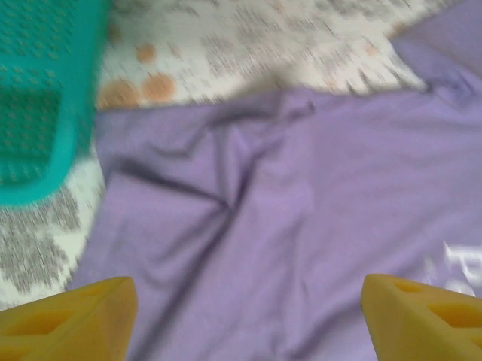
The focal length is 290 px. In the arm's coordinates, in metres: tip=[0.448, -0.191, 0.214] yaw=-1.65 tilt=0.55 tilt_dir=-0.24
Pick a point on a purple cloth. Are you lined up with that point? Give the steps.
Purple cloth: at (250, 212)
Where the gripper would land: (228, 234)
Offset right in the picture ≈ 0.021 m
Offset up in the picture ≈ 0.022 m
Picture right, in the arm's axes = (cos(yaw), sin(yaw)) = (cos(-1.65), sin(-1.65)) = (-0.079, -0.997)
Picture up, in the arm's axes = (-sin(yaw), cos(yaw)) = (0.997, -0.079)
Move = offset right × picture right + offset up × picture up = 0.021 × (-0.079, -0.997) + 0.022 × (0.997, -0.079) = (0.020, -0.023) m
Goal = tip + move = (0.448, -0.191) + (0.020, -0.023) = (0.468, -0.214) m
Length of the move = √(0.020² + (-0.023)²) = 0.030 m
Lined up (within 0.02 m)? 0.030 ≥ 0.02, so no
